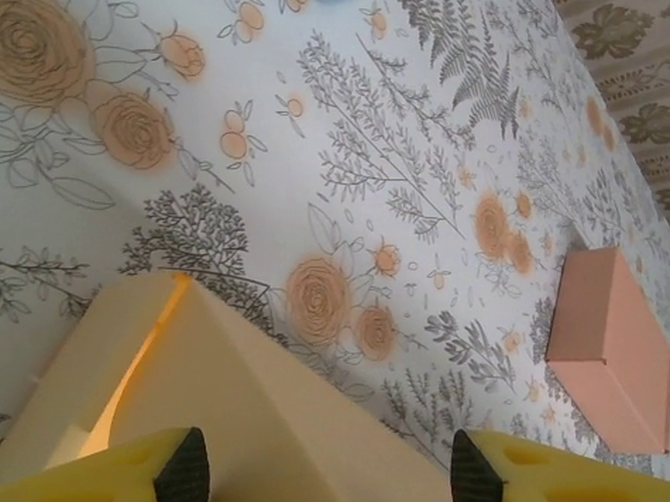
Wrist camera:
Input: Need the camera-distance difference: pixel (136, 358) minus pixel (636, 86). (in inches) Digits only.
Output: -18.3
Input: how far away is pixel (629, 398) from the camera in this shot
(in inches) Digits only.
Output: 16.1
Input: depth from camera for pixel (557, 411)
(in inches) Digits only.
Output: 16.3
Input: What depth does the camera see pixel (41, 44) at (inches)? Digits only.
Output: 6.8
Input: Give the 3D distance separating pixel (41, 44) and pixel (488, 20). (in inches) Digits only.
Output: 13.1
